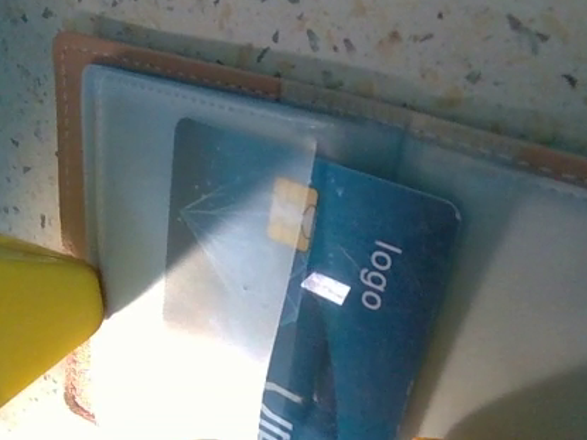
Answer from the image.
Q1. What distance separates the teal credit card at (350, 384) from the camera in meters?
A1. roughly 0.095 meters

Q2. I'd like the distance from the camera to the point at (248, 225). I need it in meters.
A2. roughly 0.099 meters

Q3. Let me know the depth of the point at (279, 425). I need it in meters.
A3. roughly 0.106 meters

